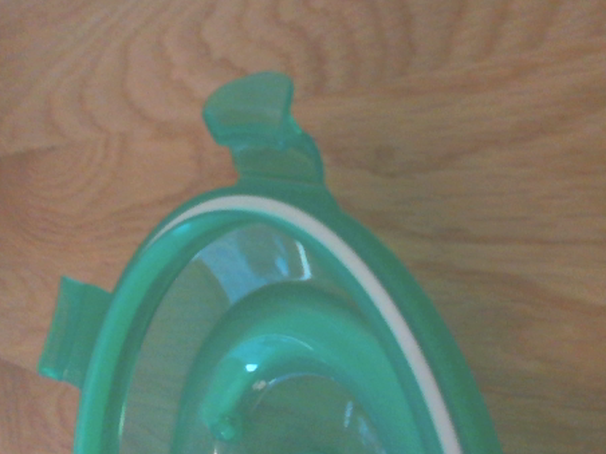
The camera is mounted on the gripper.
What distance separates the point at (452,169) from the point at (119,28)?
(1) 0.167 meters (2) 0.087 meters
(1)

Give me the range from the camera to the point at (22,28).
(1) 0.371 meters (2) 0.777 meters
(1)

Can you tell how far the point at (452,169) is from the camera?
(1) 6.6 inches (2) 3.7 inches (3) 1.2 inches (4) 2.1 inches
(1)

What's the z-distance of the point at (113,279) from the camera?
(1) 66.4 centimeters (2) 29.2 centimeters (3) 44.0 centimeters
(2)

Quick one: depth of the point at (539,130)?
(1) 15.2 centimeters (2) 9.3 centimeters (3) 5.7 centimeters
(1)

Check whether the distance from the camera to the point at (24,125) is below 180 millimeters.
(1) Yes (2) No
(2)

